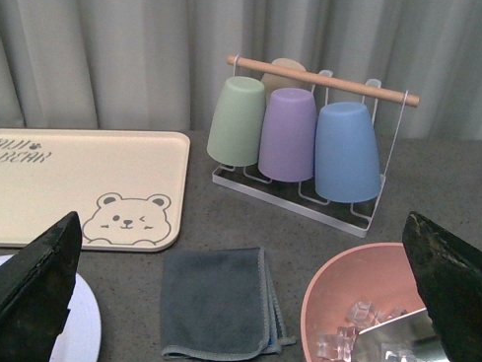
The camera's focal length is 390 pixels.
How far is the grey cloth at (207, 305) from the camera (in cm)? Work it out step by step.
Real size ≈ 12.3 cm
Edges: (161, 307), (277, 303)
Size in pixels = √((277 - 161)² + (307 - 303)²) = 116 px
Distance = focal length · real size / size in pixels = 390 · 12.3 / 116 = 41.4 cm
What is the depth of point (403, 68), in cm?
70.1
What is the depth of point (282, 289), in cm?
43.8
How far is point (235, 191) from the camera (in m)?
0.59
